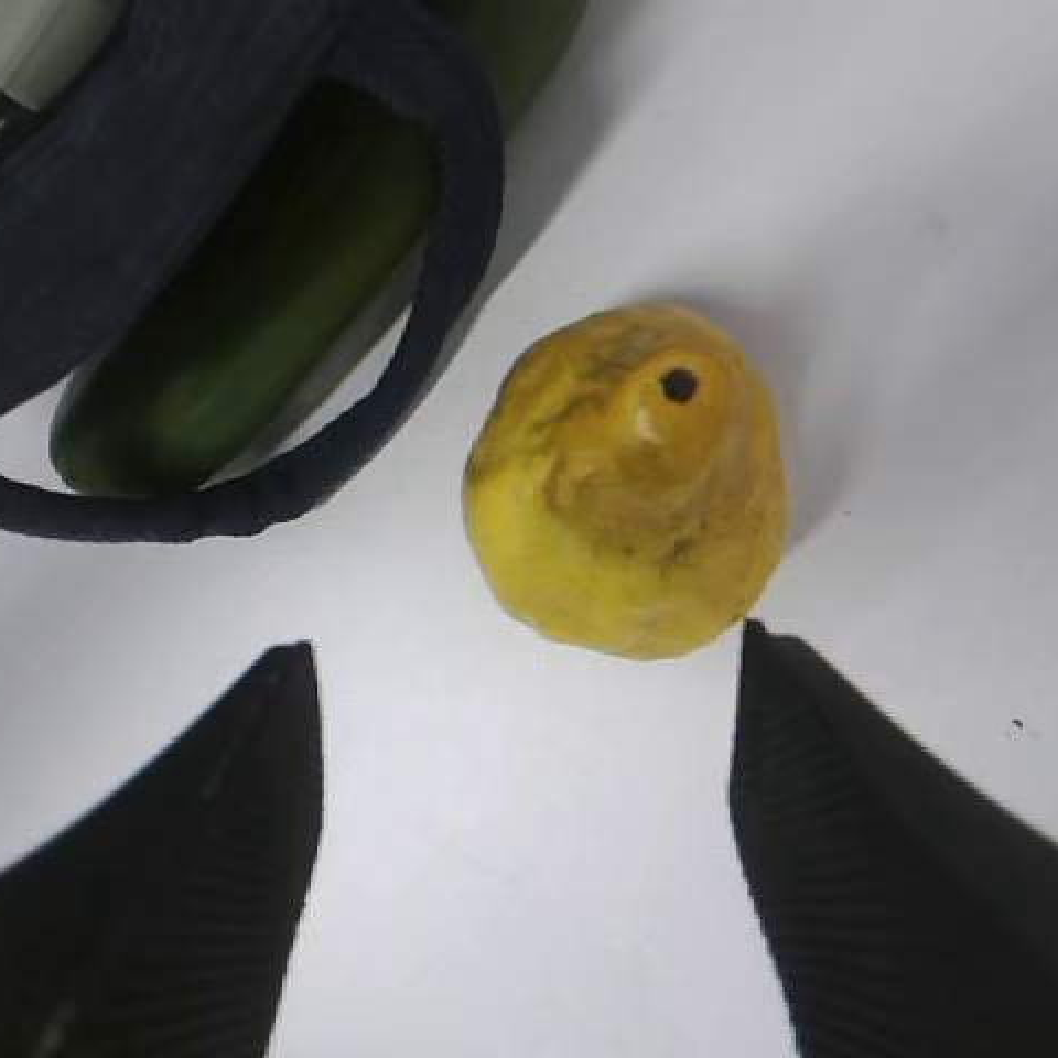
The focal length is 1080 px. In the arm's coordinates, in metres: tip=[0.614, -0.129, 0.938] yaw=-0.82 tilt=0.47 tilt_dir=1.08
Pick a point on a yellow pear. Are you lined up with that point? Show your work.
Yellow pear: at (624, 472)
Spot straight below the gripper: (598, 622)
Error right in the image: about 0.007 m
Error up in the image: about 0.029 m
Image right, in the arm's axes = (cos(yaw), sin(yaw)) = (cos(-0.82), sin(-0.82)) = (0.682, -0.731)
Image up, in the arm's axes = (-sin(yaw), cos(yaw)) = (0.731, 0.682)
Move = error right * image right + error up * image up = 0.007 * (0.682, -0.731) + 0.029 * (0.731, 0.682) = (0.026, 0.015) m
New position = tip + move = (0.614, -0.129) + (0.026, 0.015) = (0.640, -0.114) m
Distance to move = sqrt(0.026^2 + 0.015^2) = 0.030 m
Lined up (within 0.02 m)? 0.030 >= 0.02, so no
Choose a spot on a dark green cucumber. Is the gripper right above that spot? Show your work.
Dark green cucumber: at (325, 221)
Spot straight below the gripper: (598, 622)
Error right in the image: about -0.061 m
Error up in the image: about 0.087 m
Image right, in the arm's axes = (cos(yaw), sin(yaw)) = (cos(-0.82), sin(-0.82)) = (0.682, -0.731)
Image up, in the arm's axes = (-sin(yaw), cos(yaw)) = (0.731, 0.682)
Move = error right * image right + error up * image up = -0.061 * (0.682, -0.731) + 0.087 * (0.731, 0.682) = (0.022, 0.104) m
New position = tip + move = (0.614, -0.129) + (0.022, 0.104) = (0.636, -0.025) m
Distance to move = sqrt(0.022^2 + 0.104^2) = 0.106 m
Lined up (within 0.02 m)? 0.106 >= 0.02, so no
